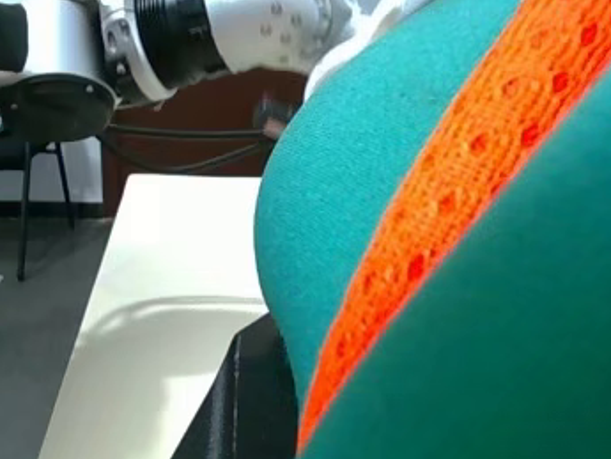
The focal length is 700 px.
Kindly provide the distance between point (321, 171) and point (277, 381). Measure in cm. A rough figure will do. around 2 centimetres
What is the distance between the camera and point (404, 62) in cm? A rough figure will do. around 7 centimetres
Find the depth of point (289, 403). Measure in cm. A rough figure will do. around 7 centimetres
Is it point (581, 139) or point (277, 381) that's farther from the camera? point (277, 381)
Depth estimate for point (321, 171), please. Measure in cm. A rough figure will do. around 7 centimetres
